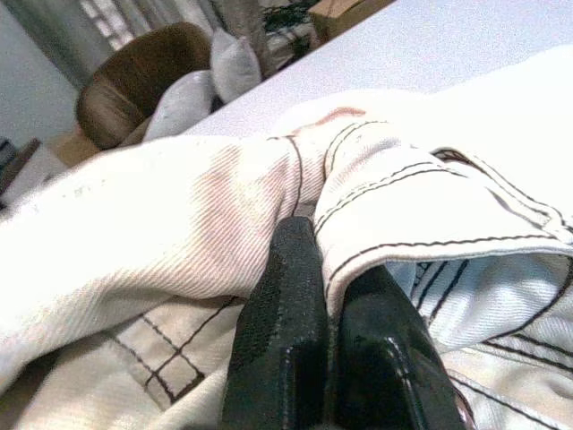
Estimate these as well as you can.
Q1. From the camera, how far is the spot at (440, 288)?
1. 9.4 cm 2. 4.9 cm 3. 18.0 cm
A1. 1.

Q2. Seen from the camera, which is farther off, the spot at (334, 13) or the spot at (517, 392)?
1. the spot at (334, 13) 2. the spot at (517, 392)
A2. 1.

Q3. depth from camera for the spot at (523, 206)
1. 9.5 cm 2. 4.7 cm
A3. 1.

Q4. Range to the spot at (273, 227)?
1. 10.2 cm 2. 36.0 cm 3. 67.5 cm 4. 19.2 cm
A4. 1.

